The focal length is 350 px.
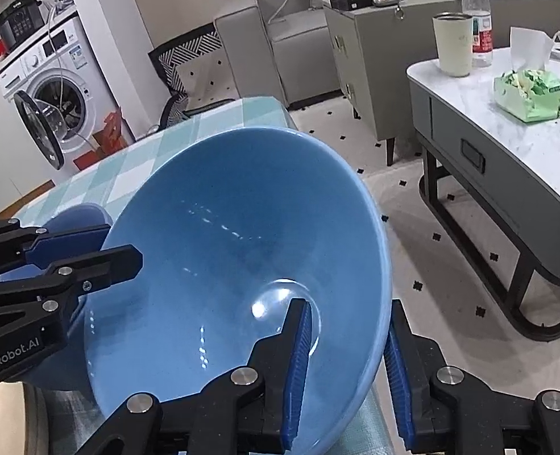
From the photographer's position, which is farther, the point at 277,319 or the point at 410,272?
the point at 410,272

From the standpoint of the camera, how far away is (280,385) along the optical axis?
0.078 m

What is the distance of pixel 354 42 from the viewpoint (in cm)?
79.6

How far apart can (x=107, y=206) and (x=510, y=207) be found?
0.617m

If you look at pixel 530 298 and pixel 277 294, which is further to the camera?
pixel 530 298

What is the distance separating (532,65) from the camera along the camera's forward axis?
1.366 feet

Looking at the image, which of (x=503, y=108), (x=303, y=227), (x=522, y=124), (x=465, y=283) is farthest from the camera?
(x=465, y=283)

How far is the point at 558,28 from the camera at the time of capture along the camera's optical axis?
2.197 feet

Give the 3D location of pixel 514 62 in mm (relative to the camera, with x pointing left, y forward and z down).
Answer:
(-372, 429, -276)

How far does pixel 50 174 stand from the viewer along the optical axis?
1737 mm

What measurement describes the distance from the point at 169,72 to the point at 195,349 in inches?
86.01

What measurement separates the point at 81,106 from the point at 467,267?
1834mm

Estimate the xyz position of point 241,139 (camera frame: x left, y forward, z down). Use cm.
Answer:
(2.1, 18.3, -4.7)

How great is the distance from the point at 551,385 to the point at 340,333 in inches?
23.39

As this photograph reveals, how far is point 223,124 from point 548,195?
481mm

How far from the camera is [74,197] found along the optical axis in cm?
54.5

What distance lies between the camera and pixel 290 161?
0.566 ft

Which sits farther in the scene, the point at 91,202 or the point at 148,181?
the point at 91,202

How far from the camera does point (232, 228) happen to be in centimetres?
20.7

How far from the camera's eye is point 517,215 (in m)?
0.448

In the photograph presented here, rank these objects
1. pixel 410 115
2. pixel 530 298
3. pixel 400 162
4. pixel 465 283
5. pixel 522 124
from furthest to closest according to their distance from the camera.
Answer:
pixel 400 162 > pixel 410 115 > pixel 465 283 > pixel 530 298 > pixel 522 124

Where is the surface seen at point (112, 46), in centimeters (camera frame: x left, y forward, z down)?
(85.7, 139.9, -85.4)

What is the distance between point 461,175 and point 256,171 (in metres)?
0.565
